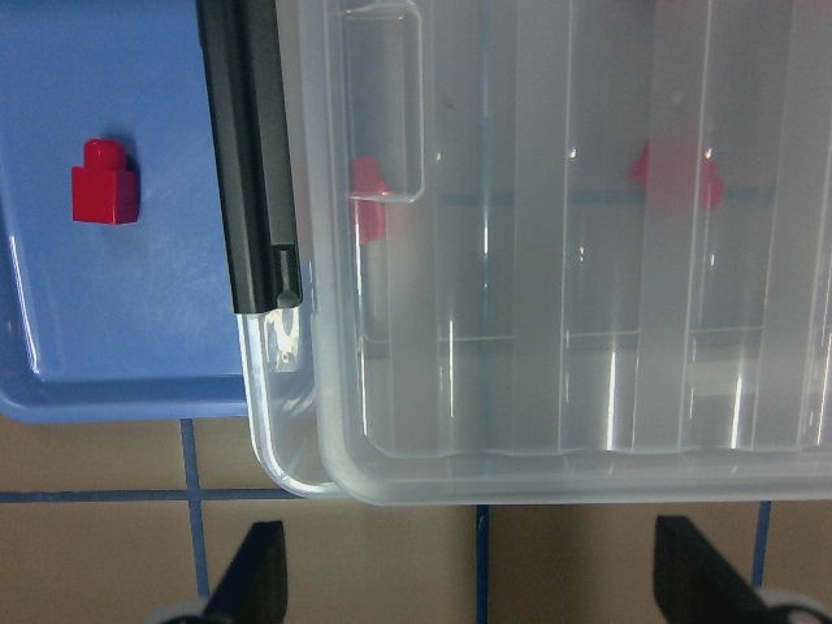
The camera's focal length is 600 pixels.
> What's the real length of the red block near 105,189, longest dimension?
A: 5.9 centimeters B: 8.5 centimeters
A: 5.9 centimeters
